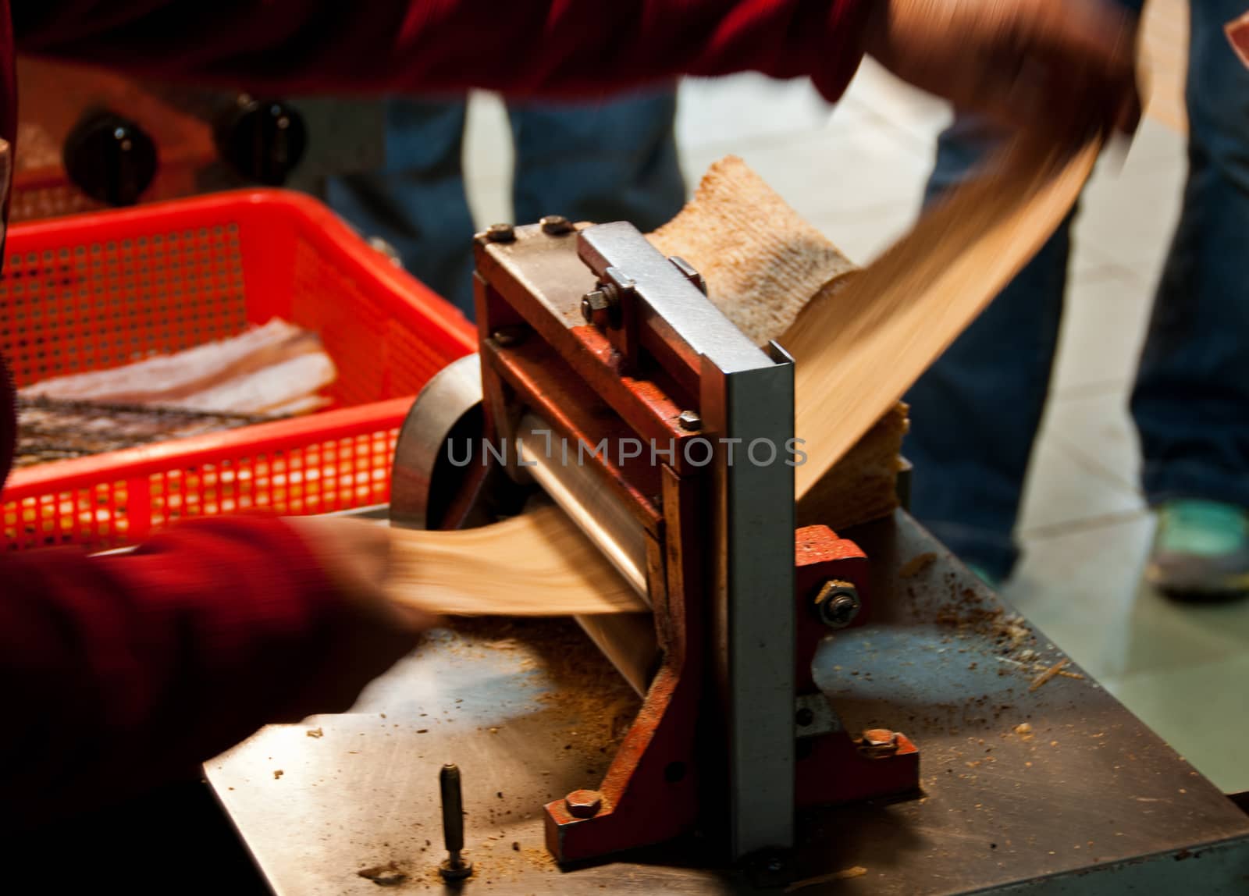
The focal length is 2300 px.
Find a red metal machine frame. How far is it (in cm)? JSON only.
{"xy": [677, 556], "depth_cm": 117.8}
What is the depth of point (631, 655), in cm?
130.1
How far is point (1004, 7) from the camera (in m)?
1.329
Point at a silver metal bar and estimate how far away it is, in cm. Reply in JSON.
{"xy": [732, 522], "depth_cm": 114.4}
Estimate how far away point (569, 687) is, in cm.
137.5
